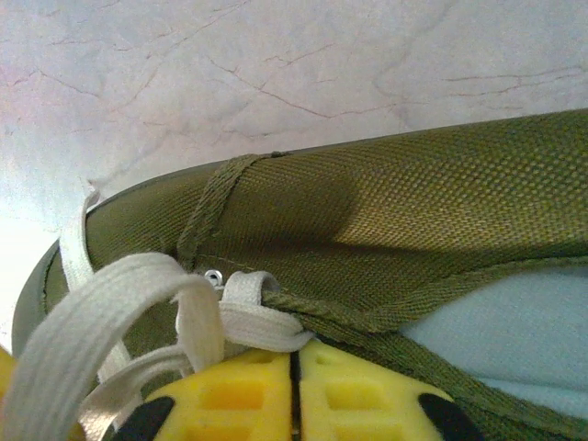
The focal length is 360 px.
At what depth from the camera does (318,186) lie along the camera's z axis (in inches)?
3.25

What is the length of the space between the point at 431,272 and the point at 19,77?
0.825 ft

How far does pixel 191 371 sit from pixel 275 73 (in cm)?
10.1

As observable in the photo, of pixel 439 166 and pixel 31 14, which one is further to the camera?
pixel 31 14

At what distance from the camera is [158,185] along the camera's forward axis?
0.107m

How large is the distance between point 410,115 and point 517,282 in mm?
54

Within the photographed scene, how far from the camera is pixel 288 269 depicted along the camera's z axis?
0.323ft

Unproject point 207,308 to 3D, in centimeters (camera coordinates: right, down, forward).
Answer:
(-1.6, 1.6, 6.9)

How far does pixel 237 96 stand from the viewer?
136mm

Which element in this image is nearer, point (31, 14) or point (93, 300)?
point (93, 300)

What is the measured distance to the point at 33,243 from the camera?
211mm

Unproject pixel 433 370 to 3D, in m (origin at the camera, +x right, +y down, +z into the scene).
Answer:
(0.035, 0.037, 0.088)

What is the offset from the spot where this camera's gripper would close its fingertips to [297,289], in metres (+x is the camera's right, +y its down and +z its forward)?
(0.001, -0.016, 0.006)

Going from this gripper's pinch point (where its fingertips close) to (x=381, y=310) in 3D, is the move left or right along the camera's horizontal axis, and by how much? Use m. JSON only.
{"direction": "right", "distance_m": 0.022}

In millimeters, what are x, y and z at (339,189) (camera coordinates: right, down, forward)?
(11, -7, 81)

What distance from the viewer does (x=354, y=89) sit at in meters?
0.114

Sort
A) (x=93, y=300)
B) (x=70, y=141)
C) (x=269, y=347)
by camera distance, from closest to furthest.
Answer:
1. (x=93, y=300)
2. (x=269, y=347)
3. (x=70, y=141)

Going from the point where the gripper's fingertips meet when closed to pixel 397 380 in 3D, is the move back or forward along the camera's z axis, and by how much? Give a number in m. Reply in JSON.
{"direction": "back", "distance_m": 0.024}

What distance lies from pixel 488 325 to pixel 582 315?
20mm

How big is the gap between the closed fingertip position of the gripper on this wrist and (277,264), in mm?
25

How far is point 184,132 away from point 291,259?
0.084 m

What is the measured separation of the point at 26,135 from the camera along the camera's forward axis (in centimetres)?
21.1

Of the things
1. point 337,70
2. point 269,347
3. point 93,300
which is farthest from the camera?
point 337,70

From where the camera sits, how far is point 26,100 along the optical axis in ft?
0.688

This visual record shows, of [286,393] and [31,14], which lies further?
[31,14]

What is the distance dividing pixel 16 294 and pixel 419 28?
0.846ft

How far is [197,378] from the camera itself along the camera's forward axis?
0.070 metres
